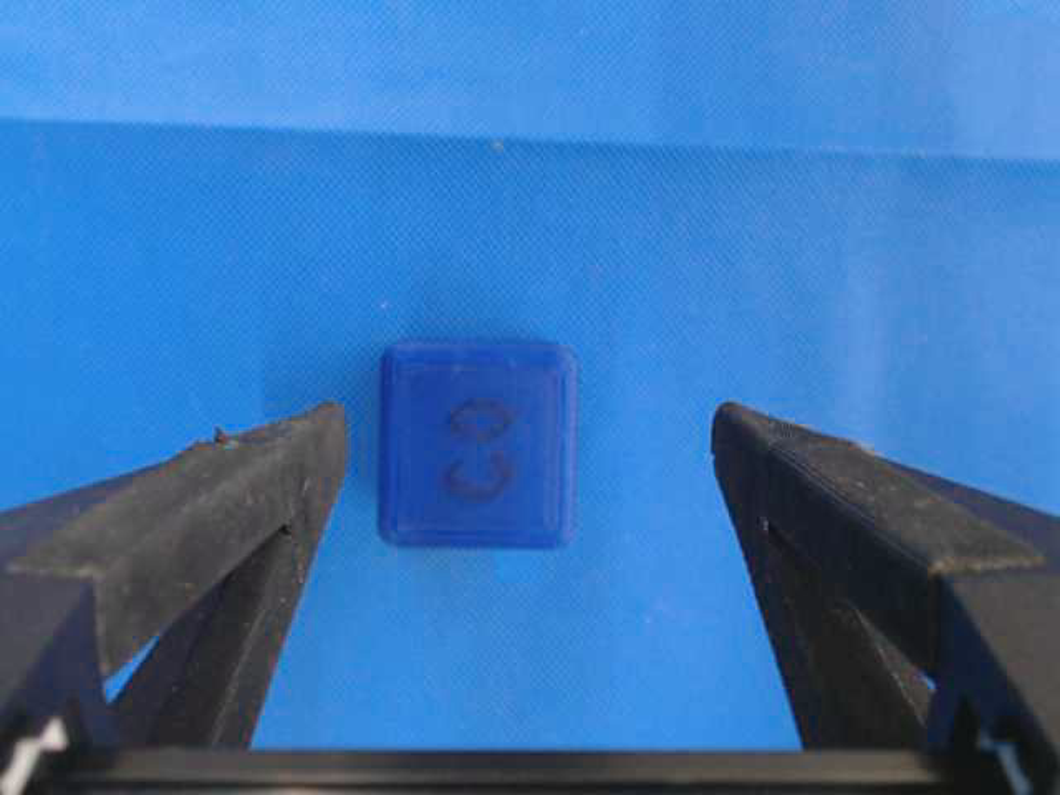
Question: Looking at the blue block, how wide is it? Measure in centimetres. Just the number.
Answer: 3.8

